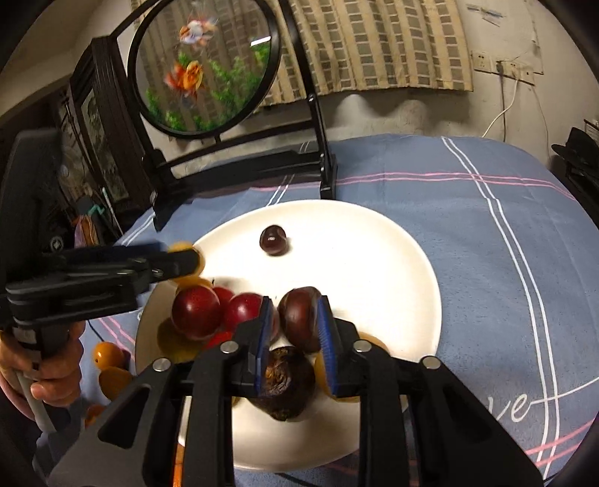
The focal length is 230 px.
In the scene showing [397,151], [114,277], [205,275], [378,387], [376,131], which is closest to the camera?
[378,387]

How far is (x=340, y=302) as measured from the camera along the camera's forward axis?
0.582 ft

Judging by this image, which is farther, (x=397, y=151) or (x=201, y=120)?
(x=397, y=151)

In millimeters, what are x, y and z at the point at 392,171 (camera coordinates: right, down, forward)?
(145, -111, 313)

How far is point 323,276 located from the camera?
203 mm

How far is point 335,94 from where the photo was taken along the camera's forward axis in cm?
78.5

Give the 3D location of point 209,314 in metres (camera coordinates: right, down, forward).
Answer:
(-0.058, 0.047, 0.142)

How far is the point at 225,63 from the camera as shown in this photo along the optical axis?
0.255m

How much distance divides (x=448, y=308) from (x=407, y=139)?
37.3cm

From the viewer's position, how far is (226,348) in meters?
0.076

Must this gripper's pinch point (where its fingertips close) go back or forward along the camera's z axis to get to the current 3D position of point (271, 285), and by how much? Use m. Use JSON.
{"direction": "forward", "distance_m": 0.083}

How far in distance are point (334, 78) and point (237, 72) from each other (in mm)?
628

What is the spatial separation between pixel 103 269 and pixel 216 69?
33.6 centimetres

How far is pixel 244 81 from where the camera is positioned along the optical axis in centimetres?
27.3

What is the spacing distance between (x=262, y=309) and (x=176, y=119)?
0.390m

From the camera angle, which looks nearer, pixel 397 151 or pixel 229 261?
pixel 229 261

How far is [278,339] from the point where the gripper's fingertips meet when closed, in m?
0.051

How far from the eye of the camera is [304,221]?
0.249 m

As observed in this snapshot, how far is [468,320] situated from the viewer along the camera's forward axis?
129 millimetres

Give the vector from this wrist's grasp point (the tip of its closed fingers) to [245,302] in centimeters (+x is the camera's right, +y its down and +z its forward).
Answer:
(-3.7, 0.3, 2.3)

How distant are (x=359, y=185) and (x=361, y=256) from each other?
0.148m

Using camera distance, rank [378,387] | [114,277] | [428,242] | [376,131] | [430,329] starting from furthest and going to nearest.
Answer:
[376,131]
[428,242]
[430,329]
[114,277]
[378,387]

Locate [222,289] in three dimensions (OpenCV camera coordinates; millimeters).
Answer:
(-61, 37, 181)

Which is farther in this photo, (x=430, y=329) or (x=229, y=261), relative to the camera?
(x=229, y=261)

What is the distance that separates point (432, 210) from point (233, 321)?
0.752ft

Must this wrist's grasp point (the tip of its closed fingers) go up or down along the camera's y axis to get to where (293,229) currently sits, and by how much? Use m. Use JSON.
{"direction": "up", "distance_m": 0.053}

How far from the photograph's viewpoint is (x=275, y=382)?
11.5 cm
